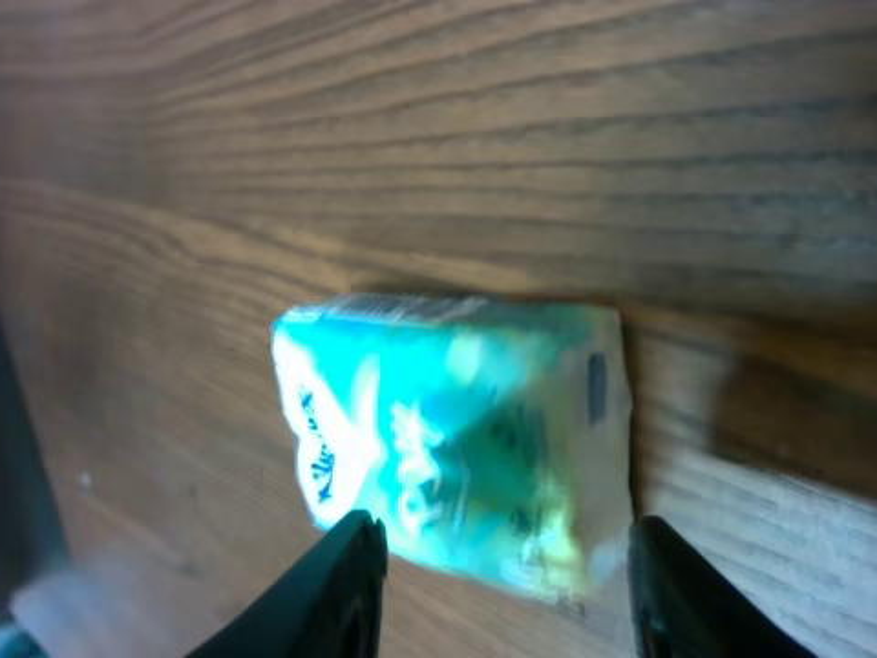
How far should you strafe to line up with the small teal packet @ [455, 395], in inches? left 0.4 inches
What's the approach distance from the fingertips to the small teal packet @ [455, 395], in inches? ~0.6 inches
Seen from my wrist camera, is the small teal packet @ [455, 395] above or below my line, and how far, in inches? up 0.7 inches
